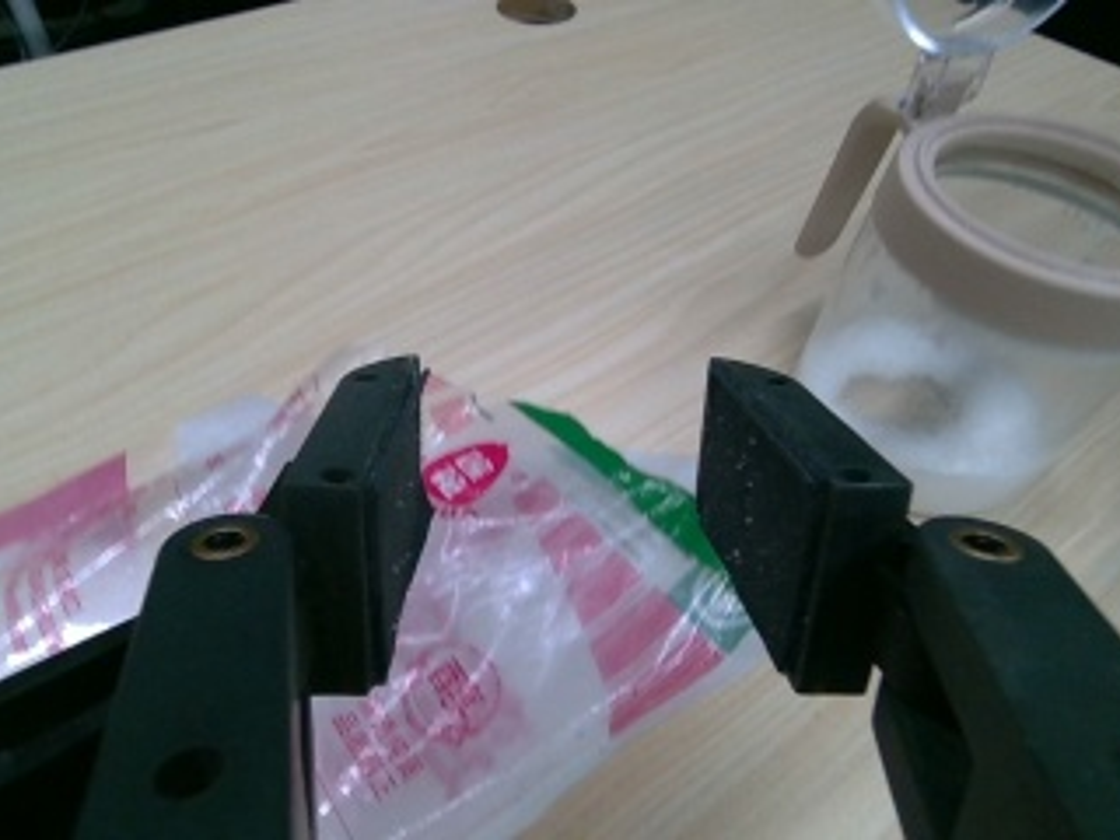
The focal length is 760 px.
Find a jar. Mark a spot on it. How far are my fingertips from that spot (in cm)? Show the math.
Where the fingertips would meet: pixel (578, 470), depth ≈ 11.4 cm
Jar: pixel (1002, 337), depth ≈ 18.1 cm
Forward = object depth − fingertip depth = 18.1 − 11.4 = 6.7 cm
Right of the fingertips ≈ 10.8 cm
Down from the fingertips ≈ -2.7 cm
Total distance = √(forward² + right² + down²) = √(6.7² + 10.8² + (-2.7)²) = 13.0 cm
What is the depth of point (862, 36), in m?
0.463
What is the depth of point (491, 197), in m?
0.334
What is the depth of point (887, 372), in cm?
21.2
